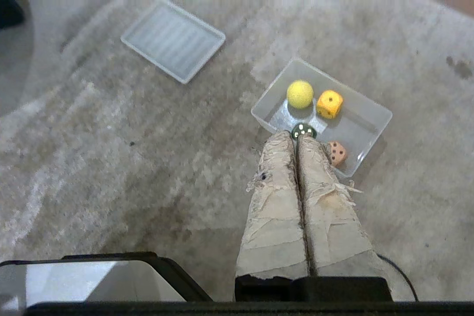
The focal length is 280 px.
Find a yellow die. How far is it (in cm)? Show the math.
Location: (330, 102)
Edges: (323, 117), (335, 91)
Apparent size = √((335 - 323)² + (117 - 91)²) = 29 px
Physical size ≈ 6.4 cm
Distance from the camera = focal length × physical size / apparent size = 280 × 6.4 / 29 = 61.8 cm
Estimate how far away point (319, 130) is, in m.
0.686
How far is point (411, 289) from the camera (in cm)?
57.1
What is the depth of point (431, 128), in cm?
66.1
